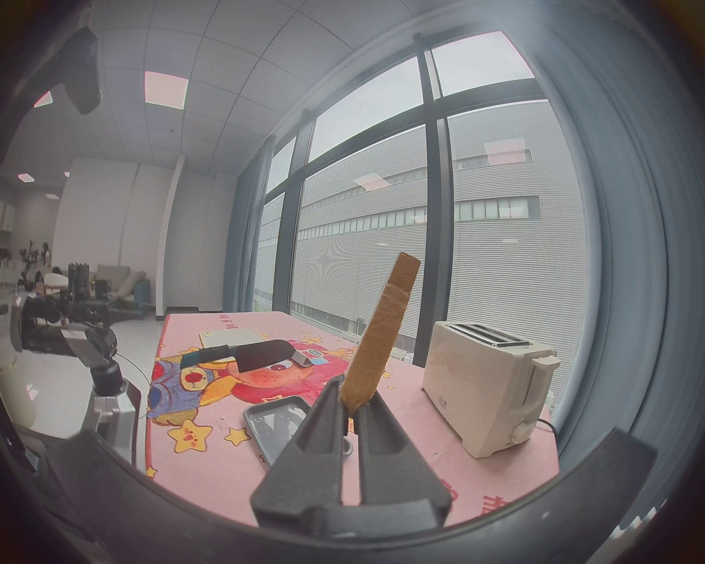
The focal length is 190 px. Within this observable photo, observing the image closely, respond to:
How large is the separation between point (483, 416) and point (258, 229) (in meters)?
2.550

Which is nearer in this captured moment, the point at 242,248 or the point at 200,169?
the point at 242,248

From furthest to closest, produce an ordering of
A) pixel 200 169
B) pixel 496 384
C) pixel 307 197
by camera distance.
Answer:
pixel 200 169 > pixel 307 197 > pixel 496 384

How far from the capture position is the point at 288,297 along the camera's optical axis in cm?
181.3

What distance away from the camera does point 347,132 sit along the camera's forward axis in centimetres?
135.8

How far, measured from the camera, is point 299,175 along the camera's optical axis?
5.873ft

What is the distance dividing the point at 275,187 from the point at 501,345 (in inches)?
101.56

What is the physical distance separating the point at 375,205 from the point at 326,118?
4.797 feet

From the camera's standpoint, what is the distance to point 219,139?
6.657ft

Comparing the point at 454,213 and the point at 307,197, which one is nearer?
the point at 454,213

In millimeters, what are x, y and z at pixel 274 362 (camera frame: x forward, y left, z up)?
(434, 195, -202)

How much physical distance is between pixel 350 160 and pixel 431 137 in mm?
720

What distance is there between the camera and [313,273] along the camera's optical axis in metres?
1.537

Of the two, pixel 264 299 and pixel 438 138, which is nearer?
pixel 438 138

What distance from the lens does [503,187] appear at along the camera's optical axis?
0.615 metres

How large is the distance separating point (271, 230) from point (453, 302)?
6.883 feet

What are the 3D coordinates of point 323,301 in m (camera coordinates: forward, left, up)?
(1.411, 0.216, -0.148)

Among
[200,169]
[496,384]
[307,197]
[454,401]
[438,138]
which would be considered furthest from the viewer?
[200,169]

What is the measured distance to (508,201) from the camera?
23.42 inches

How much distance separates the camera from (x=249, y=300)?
7.171 feet

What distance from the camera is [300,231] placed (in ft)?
5.764

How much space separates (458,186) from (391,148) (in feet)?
1.780

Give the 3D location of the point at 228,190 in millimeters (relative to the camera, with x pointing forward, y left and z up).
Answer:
(3182, 2468, 1834)
